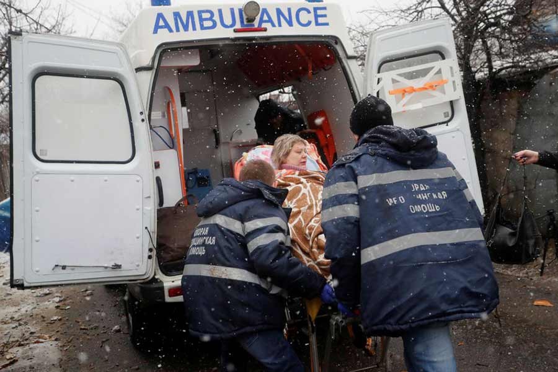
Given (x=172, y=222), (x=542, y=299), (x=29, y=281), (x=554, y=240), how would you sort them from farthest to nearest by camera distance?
(x=554, y=240) > (x=542, y=299) > (x=172, y=222) > (x=29, y=281)

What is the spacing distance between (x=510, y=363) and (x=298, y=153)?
219 centimetres

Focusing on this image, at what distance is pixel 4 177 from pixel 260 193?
19.2 meters

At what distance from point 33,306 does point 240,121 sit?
3.89m

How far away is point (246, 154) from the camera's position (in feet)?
16.7

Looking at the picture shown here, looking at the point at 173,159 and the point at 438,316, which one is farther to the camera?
the point at 173,159

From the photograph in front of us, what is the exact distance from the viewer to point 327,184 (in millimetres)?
2303

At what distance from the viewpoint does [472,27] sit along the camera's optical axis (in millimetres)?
6332

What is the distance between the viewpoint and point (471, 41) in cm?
638

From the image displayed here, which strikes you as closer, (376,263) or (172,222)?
(376,263)

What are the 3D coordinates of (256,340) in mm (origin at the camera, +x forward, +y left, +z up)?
(2643, 115, -808)

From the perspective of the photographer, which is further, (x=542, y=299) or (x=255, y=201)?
(x=542, y=299)

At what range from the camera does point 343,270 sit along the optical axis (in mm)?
2189

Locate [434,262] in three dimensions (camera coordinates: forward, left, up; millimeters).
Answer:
(2059, -634, -313)

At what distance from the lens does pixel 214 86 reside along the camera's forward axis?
771cm

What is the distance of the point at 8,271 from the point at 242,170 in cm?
792

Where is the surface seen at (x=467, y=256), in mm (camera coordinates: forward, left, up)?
(2115, -789, -298)

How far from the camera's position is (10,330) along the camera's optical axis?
5.55 meters

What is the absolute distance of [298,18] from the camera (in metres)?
4.29

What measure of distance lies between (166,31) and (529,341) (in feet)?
12.4

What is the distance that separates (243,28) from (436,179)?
2460 mm

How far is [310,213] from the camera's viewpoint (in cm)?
320

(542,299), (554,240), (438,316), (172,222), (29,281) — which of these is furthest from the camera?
(554,240)
